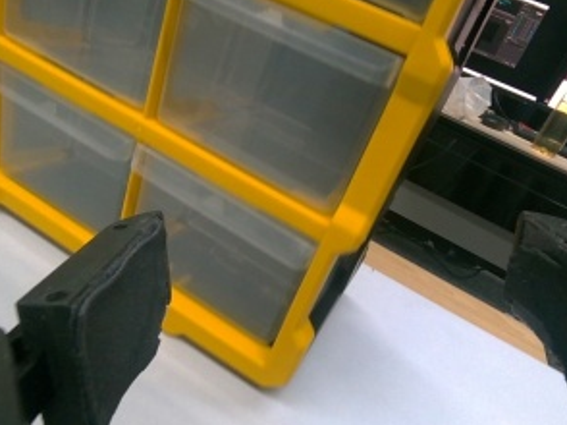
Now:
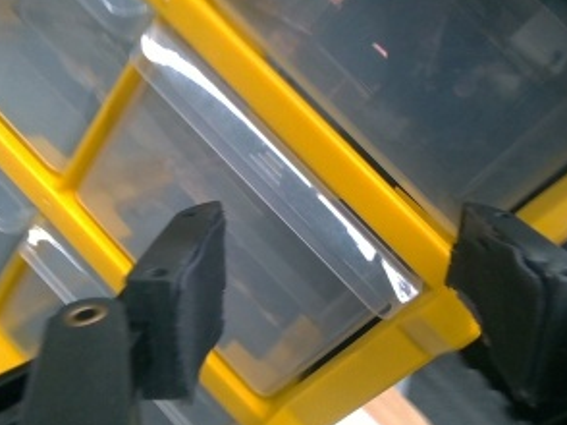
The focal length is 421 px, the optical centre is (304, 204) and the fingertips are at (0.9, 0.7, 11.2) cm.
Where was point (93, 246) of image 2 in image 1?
[180, 149]
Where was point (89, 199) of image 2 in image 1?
[168, 119]
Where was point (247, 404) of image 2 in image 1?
[317, 220]
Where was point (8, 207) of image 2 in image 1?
[117, 142]
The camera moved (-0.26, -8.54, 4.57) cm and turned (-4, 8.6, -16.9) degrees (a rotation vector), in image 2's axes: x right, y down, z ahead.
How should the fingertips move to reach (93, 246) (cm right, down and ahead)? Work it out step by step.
Same point in image 1: (180, 149)
Lens distortion: small
Without the rotation = (180, 149) rotated by (4, -8.6, 16.9) degrees = (134, 69)
Parallax in y = 69 - 246 = -177 px
Pixels from centre = 69 - 204 = -135 px
Depth = (focal length * move down - pixels from centre * move ahead) / parallax = (421 * (-8.54) - (-135) * 4.57) / (-177) = (-3595.34 - (-616.95)) / (-177) = -2978.39 / (-177) = 16.8 cm
Right of the camera = (x - centre x) * depth / focal length = (93 - 304) * 16.8 / 421 = -8.4 cm
Down from the camera = (y - centre y) * depth / focal length = (246 - 204) * 16.8 / 421 = 1.7 cm
Offset = (right, down, depth) - fingertips = (-8.4, 1.7, 16.8) - (0.9, 0.7, 11.2) = (-9.3, 1.0, 5.6) cm
Between the fingers? no
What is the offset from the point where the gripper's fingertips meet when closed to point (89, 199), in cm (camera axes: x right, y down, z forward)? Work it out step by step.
Same point in image 1: (168, 119)
Lens distortion: small
Without the rotation = (168, 119) rotated by (4, -8.6, 16.9) degrees = (130, 34)
Parallax in y = 34 - 199 = -165 px
Pixels from centre = 34 - 204 = -170 px
Depth = (focal length * move down - pixels from centre * move ahead) / parallax = (421 * (-8.54) - (-170) * 4.57) / (-165) = (-3595.34 - (-776.9)) / (-165) = -2818.44 / (-165) = 17.1 cm
Right of the camera = (x - centre x) * depth / focal length = (89 - 304) * 17.1 / 421 = -8.7 cm
Down from the camera = (y - centre y) * depth / focal length = (199 - 204) * 17.1 / 421 = -0.2 cm
Offset = (right, down, depth) - fingertips = (-8.7, -0.2, 17.1) - (0.9, 0.7, 11.2) = (-9.6, -0.9, 5.9) cm
Between the fingers? no
